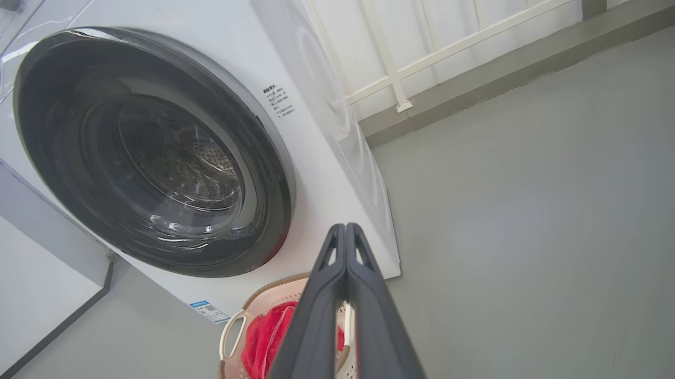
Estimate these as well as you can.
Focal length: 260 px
How far off is pixel <102, 115> from pixel <164, 309>? (in cm) 84.8
What's the depth of pixel <164, 309> in this frame? (in cm) 96.6
Which of the two, pixel <452, 281> or pixel <128, 282>, is further from the camera? pixel <128, 282>
Check whether pixel <486, 203> lies at a greater depth than pixel <102, 115>. yes
Give an estimate of the distance between pixel <457, 318> and pixel <128, 282>. (in cm) 165.5
what depth is pixel <457, 318> at
(in cm) 46.7
From the camera, how far is pixel <299, 90>? (in cm) 36.3
